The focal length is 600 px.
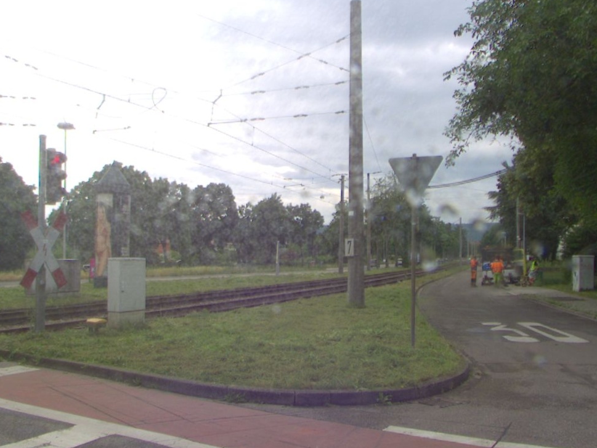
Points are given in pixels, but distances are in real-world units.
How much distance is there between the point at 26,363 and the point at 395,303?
1406cm

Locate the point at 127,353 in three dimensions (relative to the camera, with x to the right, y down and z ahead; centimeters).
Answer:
(-241, 175, 830)

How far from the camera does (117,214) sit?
25366 mm

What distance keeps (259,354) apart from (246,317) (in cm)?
579

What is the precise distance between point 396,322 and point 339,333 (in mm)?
1952

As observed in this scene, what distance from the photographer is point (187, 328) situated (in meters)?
11.6

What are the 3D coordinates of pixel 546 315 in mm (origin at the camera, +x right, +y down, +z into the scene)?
(7126, 2573, 17984)

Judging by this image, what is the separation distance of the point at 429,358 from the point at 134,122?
14719 millimetres

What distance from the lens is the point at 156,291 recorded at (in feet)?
81.6

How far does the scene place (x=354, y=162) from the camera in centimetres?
1820

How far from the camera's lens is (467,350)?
1105 cm

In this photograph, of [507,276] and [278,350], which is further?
[507,276]

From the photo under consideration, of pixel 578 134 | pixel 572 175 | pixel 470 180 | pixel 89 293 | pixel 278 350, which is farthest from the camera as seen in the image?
pixel 470 180

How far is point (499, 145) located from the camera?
25.3 m

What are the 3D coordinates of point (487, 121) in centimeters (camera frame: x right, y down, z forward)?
(746, -391, 2494)

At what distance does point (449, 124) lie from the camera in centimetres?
2588

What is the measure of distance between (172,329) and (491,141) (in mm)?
18015

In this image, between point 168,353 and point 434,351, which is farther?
point 434,351

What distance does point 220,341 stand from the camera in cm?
923

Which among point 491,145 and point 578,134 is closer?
point 491,145

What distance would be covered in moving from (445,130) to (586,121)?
20.6 ft

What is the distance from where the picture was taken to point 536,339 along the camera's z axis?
12.6m

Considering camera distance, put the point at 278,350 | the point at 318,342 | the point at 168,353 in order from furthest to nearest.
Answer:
1. the point at 318,342
2. the point at 278,350
3. the point at 168,353
